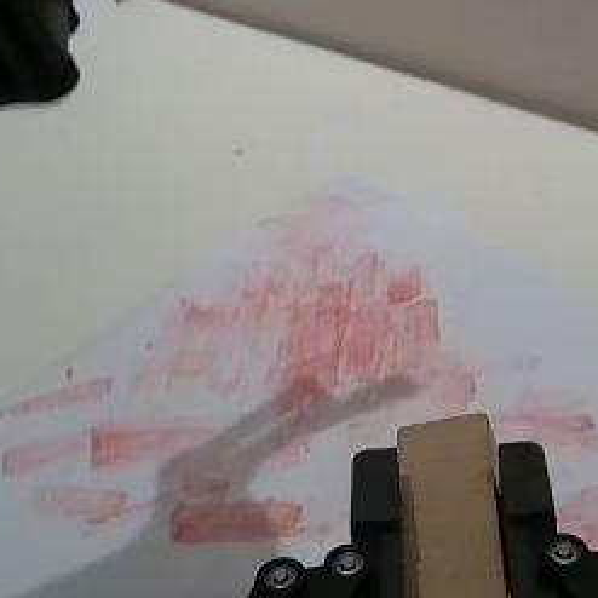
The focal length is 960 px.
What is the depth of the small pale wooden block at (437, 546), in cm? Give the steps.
Actual span ≈ 1.6 cm
Opposite edges: (403, 550), (499, 539)
Span in the image = √((499 - 403)² + (550 - 539)²) = 97 px
Distance = focal length × actual span / span in the image = 960 × 1.6 / 97 = 15.8 cm
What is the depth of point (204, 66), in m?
0.504
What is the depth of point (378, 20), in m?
0.502
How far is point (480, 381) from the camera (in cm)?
31.8
